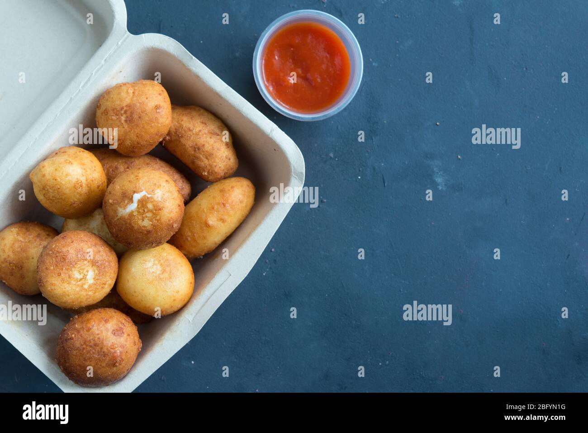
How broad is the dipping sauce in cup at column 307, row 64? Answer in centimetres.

The true width of the dipping sauce in cup at column 307, row 64 is 7 cm.

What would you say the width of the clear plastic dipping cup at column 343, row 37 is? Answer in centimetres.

The width across the clear plastic dipping cup at column 343, row 37 works out to 7 cm.

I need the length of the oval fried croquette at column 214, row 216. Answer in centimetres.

At full length, the oval fried croquette at column 214, row 216 measures close to 5 cm.

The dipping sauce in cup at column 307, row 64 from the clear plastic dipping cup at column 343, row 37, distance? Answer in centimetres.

Measured in 3D, the distance from the dipping sauce in cup at column 307, row 64 to the clear plastic dipping cup at column 343, row 37 is 3 cm.

